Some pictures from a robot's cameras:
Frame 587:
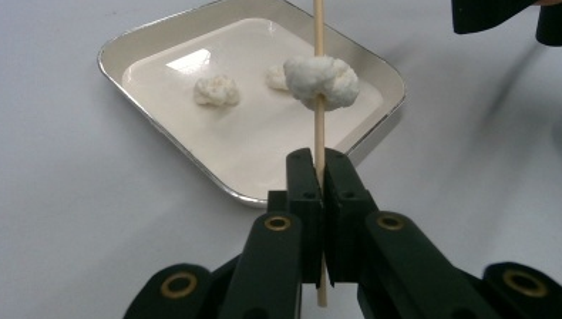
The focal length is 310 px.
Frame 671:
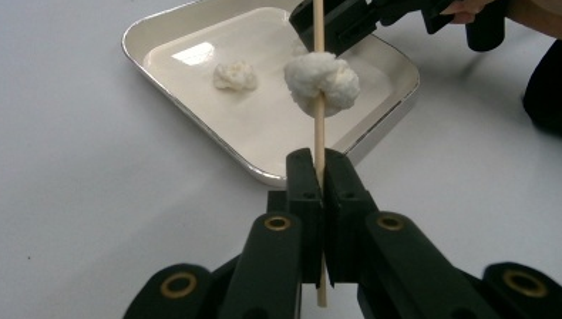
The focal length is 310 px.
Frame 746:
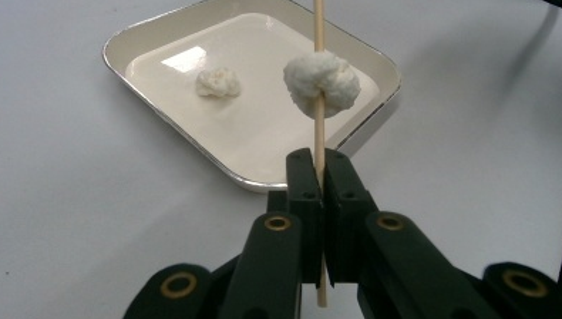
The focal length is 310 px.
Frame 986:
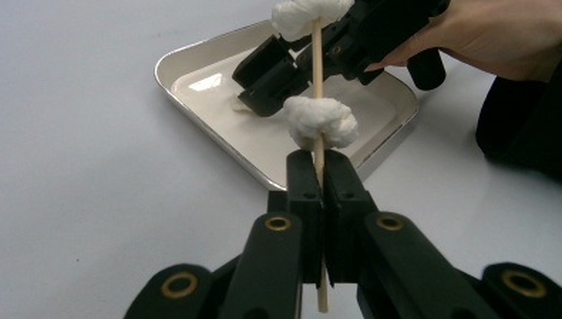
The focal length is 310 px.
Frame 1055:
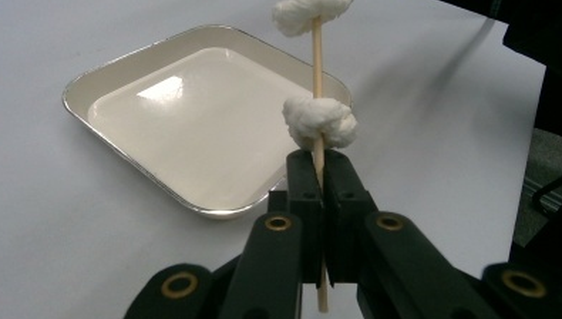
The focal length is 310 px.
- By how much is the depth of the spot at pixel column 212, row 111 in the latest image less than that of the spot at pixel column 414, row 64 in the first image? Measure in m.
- 0.037 m.
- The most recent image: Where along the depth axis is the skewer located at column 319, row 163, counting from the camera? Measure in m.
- 0.095 m.
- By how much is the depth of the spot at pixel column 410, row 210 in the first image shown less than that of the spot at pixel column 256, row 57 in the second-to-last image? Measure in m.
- 0.037 m.
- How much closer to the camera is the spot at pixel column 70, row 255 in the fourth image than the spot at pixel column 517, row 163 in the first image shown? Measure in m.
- 0.064 m.
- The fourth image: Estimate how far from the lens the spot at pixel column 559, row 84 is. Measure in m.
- 0.175 m.
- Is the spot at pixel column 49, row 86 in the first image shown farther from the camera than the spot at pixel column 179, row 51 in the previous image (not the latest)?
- Nope.
